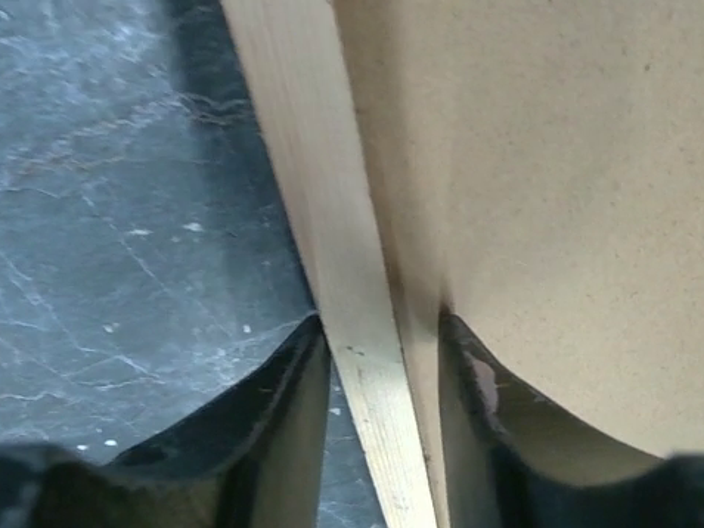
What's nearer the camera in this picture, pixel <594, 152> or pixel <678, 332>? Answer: pixel <594, 152>
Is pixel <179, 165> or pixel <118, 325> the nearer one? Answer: pixel <179, 165>
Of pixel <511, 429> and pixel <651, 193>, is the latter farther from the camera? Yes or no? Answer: yes
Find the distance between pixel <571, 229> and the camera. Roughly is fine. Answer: 14 centimetres
